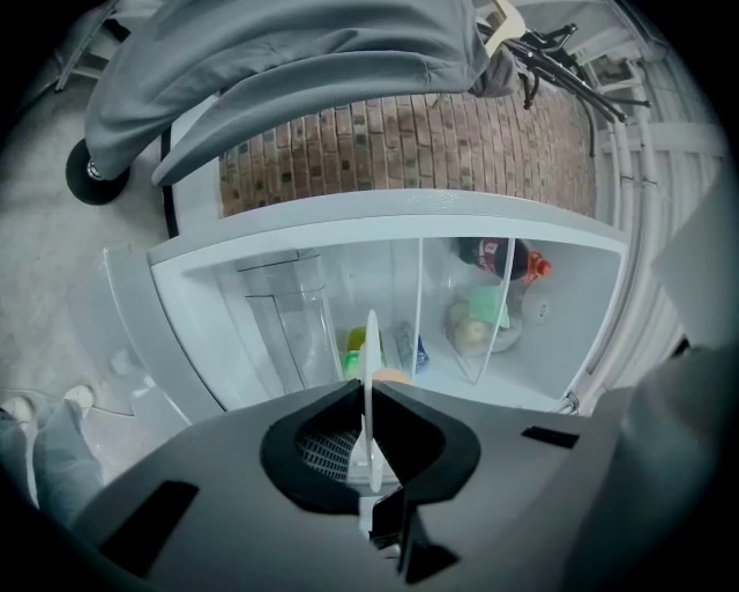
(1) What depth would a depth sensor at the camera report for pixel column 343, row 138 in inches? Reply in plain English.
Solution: The camera's distance to pixel column 343, row 138 comes out to 19.6 inches.
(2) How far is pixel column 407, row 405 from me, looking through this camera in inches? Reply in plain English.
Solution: The camera sees pixel column 407, row 405 at a depth of 2.8 inches.
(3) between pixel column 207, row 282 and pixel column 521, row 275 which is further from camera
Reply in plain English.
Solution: Given pixel column 207, row 282 and pixel column 521, row 275, the farther one from the lens is pixel column 521, row 275.
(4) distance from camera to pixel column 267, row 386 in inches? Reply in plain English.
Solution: From where the picture was taken, pixel column 267, row 386 is about 12.0 inches away.
